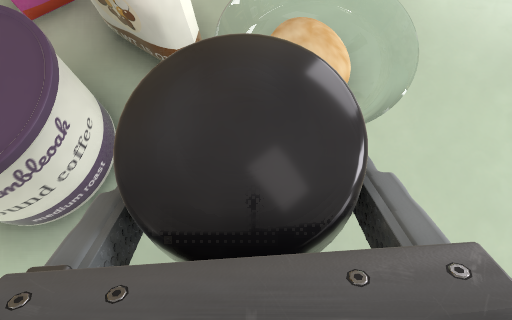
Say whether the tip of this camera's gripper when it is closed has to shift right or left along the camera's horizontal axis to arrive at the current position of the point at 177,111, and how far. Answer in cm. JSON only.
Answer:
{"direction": "left", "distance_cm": 2.1}

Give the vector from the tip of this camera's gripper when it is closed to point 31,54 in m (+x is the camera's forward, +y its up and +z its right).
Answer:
(0.089, 0.086, -0.167)

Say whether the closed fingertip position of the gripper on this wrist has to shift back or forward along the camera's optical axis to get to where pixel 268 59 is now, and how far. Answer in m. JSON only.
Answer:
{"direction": "back", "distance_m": 0.047}

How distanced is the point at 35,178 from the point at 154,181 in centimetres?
21.1

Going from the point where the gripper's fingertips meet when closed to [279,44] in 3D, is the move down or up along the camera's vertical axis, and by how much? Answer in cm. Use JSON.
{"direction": "up", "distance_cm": 4.8}

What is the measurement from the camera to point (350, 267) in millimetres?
71

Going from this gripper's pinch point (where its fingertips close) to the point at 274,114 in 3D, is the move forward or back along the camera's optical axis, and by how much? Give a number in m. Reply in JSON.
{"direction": "back", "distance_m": 0.058}

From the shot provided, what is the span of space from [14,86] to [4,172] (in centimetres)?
6.4

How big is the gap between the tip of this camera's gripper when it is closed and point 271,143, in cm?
6.2

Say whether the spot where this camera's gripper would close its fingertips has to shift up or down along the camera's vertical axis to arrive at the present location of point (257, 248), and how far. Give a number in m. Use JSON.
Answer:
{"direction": "down", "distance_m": 0.021}

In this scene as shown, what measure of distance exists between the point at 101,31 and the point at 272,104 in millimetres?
393

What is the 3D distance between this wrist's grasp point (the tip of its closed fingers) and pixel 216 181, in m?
0.065

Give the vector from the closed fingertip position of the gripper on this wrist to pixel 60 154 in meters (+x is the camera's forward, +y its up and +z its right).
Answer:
(0.106, 0.009, -0.155)

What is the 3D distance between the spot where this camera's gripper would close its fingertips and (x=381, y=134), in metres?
0.236

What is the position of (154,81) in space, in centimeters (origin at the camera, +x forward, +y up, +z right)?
(11.9, 2.8, -3.6)

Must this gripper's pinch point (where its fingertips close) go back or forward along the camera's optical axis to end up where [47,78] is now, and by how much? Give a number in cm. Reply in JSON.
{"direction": "forward", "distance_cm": 7.8}

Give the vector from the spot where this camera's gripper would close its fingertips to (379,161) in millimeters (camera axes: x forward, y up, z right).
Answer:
(179, 3, 132)

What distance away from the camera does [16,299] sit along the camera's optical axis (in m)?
0.069

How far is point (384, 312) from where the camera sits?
0.199 ft

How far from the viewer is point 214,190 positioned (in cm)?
9.9
